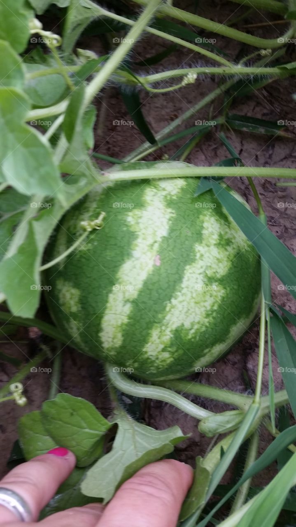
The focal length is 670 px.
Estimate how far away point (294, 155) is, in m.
0.477
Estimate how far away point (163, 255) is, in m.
0.362
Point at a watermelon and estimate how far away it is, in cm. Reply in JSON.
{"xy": [153, 277], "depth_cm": 36.0}
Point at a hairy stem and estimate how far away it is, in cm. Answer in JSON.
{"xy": [154, 393], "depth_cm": 39.0}
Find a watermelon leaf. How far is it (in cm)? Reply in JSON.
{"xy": [134, 455], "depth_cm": 37.2}
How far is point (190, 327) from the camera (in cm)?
36.8
